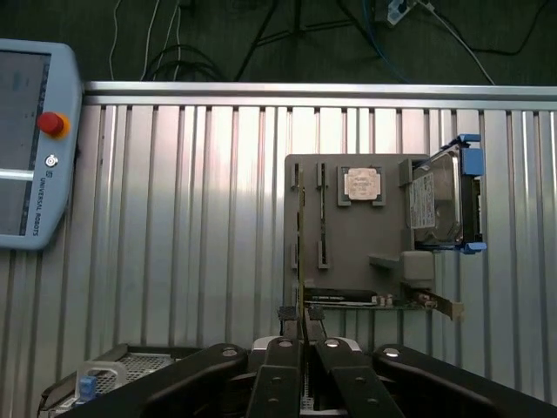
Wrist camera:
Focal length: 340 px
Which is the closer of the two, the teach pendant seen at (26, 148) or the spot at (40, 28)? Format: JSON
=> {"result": "teach pendant seen at (26, 148)"}
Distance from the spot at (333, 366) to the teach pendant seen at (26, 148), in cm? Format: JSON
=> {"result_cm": 54.2}
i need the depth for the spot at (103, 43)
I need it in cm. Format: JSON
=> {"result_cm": 143.5}
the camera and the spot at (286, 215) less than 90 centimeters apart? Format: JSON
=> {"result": true}
